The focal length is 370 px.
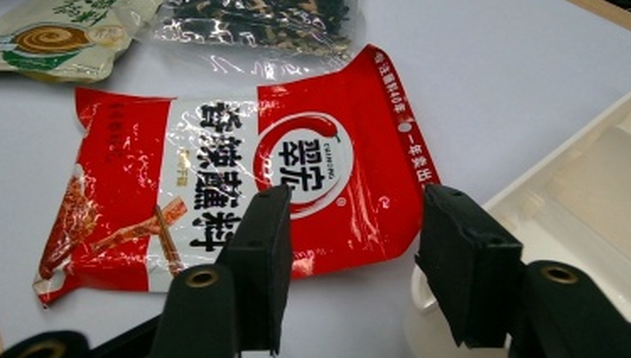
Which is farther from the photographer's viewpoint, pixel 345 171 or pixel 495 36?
pixel 495 36

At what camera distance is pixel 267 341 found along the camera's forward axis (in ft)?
0.246

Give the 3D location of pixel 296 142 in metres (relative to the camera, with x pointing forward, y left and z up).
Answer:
(0.241, 0.012, 0.024)

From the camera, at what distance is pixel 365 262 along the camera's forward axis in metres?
0.177

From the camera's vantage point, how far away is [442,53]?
306 mm

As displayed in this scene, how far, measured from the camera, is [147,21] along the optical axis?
0.305 m

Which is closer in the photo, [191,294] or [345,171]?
[191,294]

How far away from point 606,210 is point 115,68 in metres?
0.349

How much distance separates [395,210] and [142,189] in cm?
14.3

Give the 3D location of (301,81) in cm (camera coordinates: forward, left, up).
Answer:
(27.8, 1.0, 7.3)

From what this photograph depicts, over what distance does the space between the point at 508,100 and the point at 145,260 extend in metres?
0.268

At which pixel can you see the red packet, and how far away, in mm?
(221, 195), 219 mm

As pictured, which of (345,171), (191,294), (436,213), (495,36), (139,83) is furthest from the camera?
(495,36)

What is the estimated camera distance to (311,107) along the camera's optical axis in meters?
0.258

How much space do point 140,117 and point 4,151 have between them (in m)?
0.097

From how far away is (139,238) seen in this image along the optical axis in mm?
195

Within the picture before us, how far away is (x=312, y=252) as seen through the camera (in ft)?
0.609

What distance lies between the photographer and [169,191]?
0.215 meters
